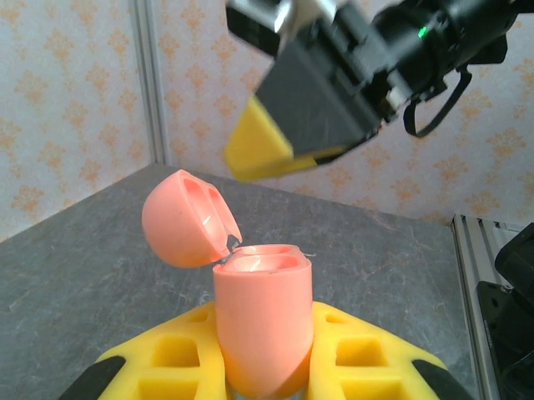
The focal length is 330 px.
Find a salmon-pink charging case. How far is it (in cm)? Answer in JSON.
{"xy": [262, 282], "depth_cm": 6.1}
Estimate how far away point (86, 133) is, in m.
0.683
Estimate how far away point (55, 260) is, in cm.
50.5
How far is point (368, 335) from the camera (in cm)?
6.9
